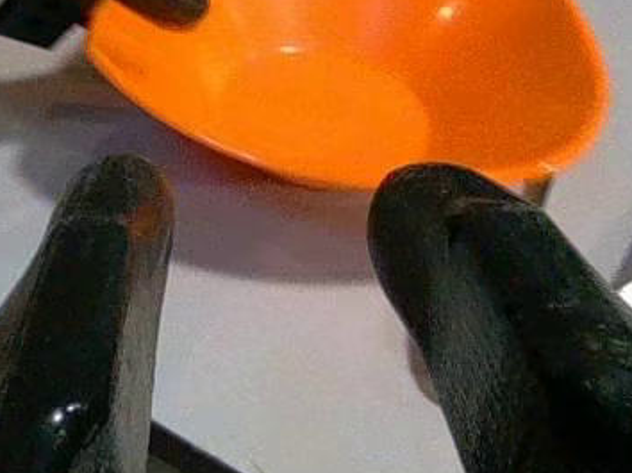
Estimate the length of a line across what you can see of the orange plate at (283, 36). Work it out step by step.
True size ≈ 18.0 cm
Opposite edges: (107, 1), (606, 101)
Size in pixels = √((606 - 107)² + (101 - 1)²) = 509 px
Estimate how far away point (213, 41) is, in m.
0.325
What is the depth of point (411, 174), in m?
0.093
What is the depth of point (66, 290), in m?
0.066
